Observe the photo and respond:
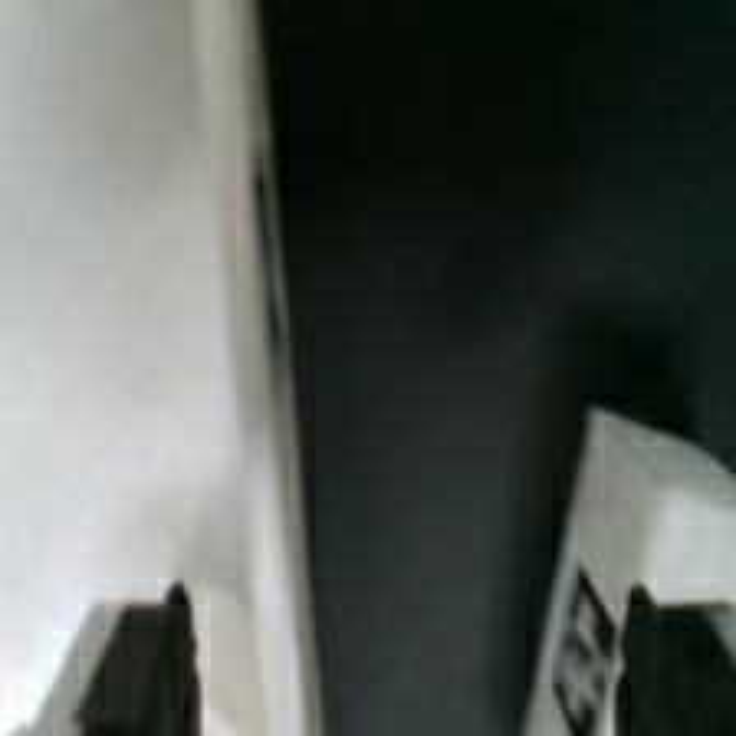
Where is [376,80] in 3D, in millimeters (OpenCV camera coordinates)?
(1, -36, 118)

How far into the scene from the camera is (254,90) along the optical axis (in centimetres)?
11.6

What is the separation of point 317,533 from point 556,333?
67 millimetres

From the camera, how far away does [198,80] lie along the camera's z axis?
0.374 feet

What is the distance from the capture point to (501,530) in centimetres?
13.8

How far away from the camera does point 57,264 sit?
0.386ft

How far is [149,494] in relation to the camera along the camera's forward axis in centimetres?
12.8

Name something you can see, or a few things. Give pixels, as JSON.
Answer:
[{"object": "tagged leg", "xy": [625, 543]}]

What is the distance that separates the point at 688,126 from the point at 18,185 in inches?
6.10

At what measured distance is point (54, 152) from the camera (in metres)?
0.114

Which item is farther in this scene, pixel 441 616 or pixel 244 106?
pixel 441 616

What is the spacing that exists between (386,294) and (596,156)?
2.11 inches

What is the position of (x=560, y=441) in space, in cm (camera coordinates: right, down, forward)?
(4.9, 1.2, 13.6)

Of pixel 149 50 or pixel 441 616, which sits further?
pixel 441 616

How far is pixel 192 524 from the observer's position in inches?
5.11

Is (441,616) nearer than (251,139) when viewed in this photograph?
No

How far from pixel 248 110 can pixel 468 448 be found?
0.071m

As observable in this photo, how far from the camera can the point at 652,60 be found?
123 millimetres
